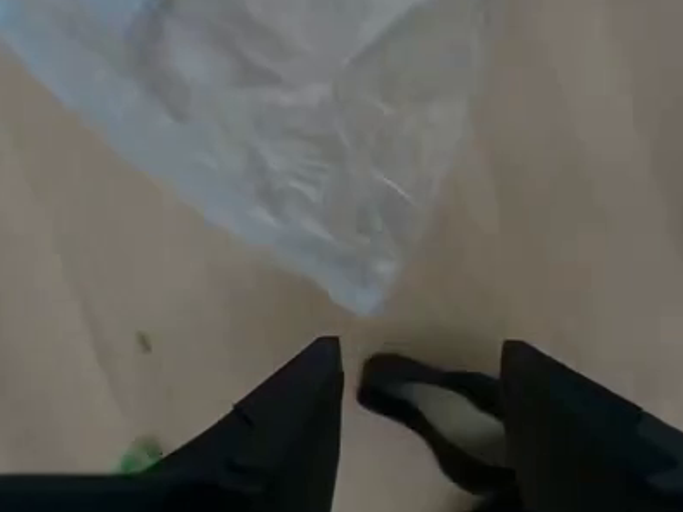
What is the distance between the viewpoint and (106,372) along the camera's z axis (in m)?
0.177

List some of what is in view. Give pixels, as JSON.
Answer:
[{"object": "black band", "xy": [412, 395]}, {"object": "clear bag", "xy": [256, 121]}]

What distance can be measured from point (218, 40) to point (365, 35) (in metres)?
0.043

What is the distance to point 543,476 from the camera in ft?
0.266

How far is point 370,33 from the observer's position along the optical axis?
164mm

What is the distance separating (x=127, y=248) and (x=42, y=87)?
55 mm

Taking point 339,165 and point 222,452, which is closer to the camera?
point 222,452

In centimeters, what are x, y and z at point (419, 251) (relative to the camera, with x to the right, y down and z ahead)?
(2.3, -0.1, 16.5)

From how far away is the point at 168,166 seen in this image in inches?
6.77

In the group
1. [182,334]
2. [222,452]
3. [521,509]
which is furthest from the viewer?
[182,334]

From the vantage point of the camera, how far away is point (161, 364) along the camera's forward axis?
17.5 centimetres

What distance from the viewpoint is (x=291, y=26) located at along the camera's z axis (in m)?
0.166

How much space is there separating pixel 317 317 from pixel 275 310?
1.3cm

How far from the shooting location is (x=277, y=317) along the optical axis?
0.560 ft

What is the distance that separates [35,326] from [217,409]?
2.48 inches

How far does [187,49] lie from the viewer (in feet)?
0.556

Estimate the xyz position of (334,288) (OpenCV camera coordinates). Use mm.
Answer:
(-2, 10, 169)
